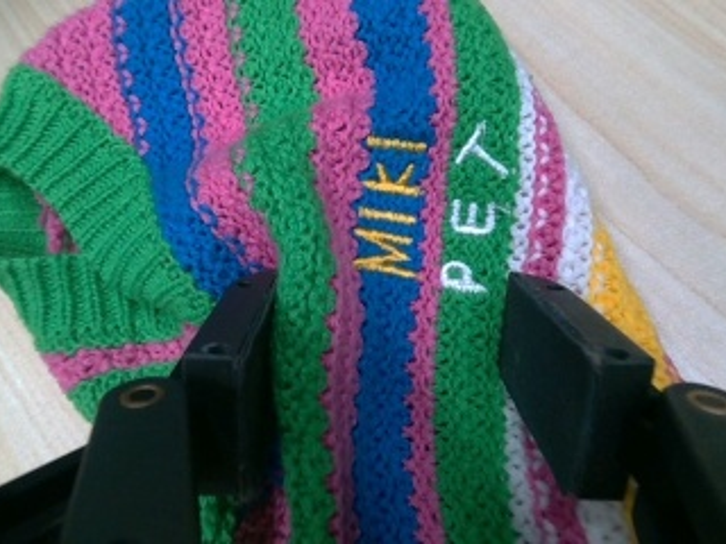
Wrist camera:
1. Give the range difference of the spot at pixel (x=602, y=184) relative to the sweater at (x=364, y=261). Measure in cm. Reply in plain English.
Depth difference is 3 cm.
